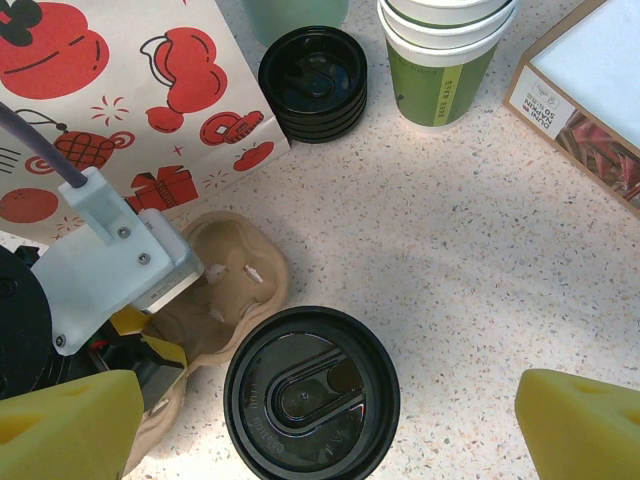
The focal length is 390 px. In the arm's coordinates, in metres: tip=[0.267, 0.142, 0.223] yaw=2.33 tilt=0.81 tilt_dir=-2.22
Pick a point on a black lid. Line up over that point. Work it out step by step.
Black lid: at (312, 390)
Where the gripper would land: (360, 385)
Offset right in the image: about -0.023 m
Offset up in the image: about -0.003 m
Image right, in the arm's axes = (cos(yaw), sin(yaw)) = (cos(2.33), sin(2.33)) = (-0.688, 0.725)
Image up, in the arm's axes = (-sin(yaw), cos(yaw)) = (-0.725, -0.688)
Move = offset right * image right + offset up * image up = -0.023 * (-0.688, 0.725) + (-0.003) * (-0.725, -0.688) = (0.018, -0.015) m
Target = tip + move = (0.267, 0.142) + (0.018, -0.015) = (0.285, 0.127) m
Distance to move = sqrt(0.018^2 + (-0.015)^2) = 0.023 m
Already lined up (within 0.02 m)? 0.023 >= 0.02, so no
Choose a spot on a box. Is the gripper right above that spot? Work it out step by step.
Box: at (572, 89)
Where the gripper would land: (360, 385)
Offset right in the image: about 0.161 m
Offset up in the image: about 0.209 m
Image right, in the arm's axes = (cos(yaw), sin(yaw)) = (cos(2.33), sin(2.33)) = (-0.688, 0.725)
Image up, in the arm's axes = (-sin(yaw), cos(yaw)) = (-0.725, -0.688)
Move = offset right * image right + offset up * image up = 0.161 * (-0.688, 0.725) + 0.209 * (-0.725, -0.688) = (-0.262, -0.027) m
Target = tip + move = (0.267, 0.142) + (-0.262, -0.027) = (0.005, 0.115) m
Distance to move = sqrt((-0.262)^2 + (-0.027)^2) = 0.263 m
Lined up (within 0.02 m)? 0.263 >= 0.02, so no
